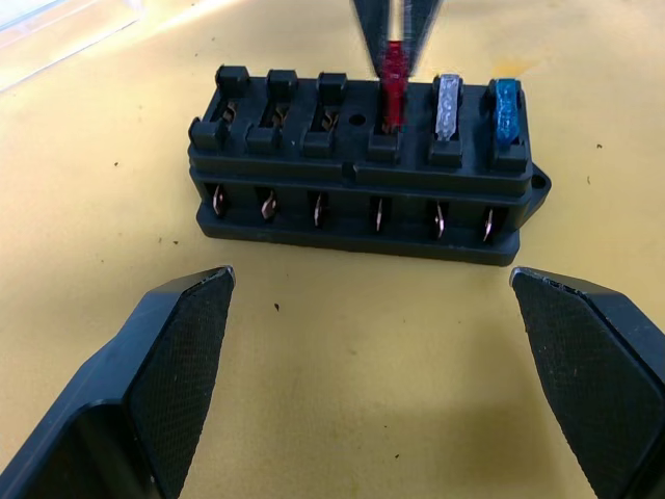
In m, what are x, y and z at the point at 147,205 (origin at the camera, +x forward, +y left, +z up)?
(0.142, 0.063, 0.015)

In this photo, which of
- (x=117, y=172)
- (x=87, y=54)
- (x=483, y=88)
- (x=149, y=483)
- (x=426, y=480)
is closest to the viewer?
(x=149, y=483)

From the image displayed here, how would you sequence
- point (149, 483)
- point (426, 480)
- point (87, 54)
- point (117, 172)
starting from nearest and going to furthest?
1. point (149, 483)
2. point (426, 480)
3. point (117, 172)
4. point (87, 54)

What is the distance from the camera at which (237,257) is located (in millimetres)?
128

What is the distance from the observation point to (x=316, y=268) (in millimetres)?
123

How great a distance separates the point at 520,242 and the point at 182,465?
0.321 ft

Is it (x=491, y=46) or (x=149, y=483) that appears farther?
(x=491, y=46)

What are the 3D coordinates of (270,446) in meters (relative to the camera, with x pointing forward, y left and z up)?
(0.098, 0.014, -0.048)

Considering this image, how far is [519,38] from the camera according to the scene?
170 millimetres

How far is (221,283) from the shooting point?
0.09 meters

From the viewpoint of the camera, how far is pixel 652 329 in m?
0.07

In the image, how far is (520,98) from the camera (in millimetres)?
108

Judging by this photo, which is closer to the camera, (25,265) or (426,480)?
(426,480)

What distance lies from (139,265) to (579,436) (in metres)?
0.12

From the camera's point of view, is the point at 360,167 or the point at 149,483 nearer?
the point at 149,483

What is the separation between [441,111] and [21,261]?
139mm

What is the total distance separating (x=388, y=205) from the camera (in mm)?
116

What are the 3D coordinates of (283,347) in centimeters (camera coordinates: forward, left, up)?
(11.0, 1.2, -2.7)

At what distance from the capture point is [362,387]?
4.05 inches

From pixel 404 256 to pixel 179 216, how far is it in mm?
76

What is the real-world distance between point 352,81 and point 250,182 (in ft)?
0.14

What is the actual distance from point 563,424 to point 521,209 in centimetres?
5.2

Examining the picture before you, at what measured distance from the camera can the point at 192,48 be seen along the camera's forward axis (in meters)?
0.19
